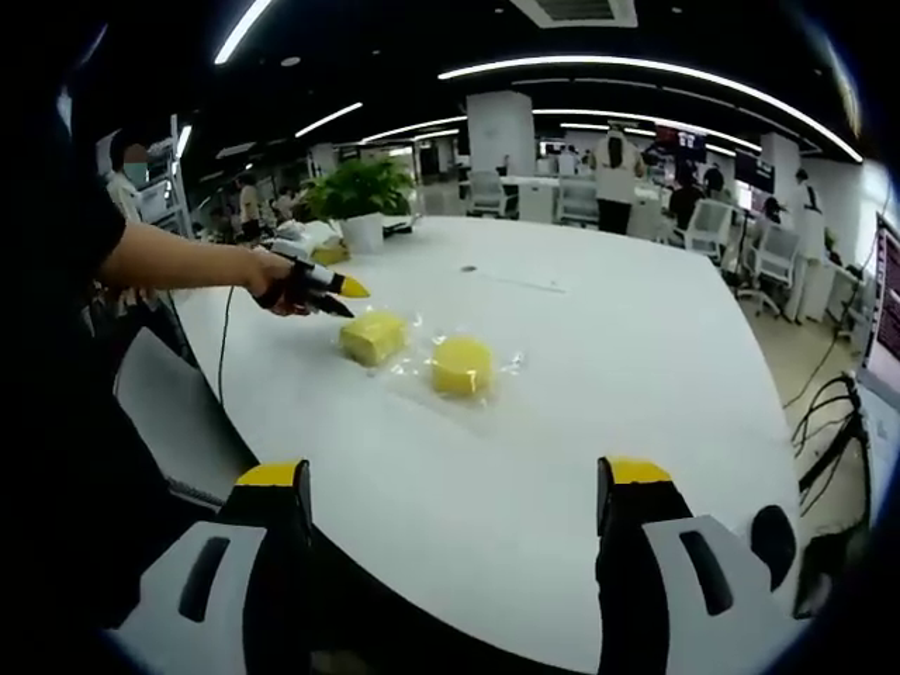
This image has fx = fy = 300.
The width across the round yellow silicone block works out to 74 millimeters.
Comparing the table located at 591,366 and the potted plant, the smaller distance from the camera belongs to the table.
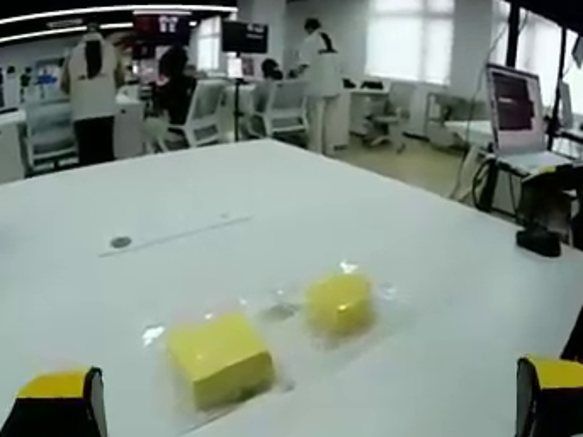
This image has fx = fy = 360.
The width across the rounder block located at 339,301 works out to 78 millimeters.
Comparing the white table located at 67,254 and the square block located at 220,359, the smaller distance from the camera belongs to the square block.
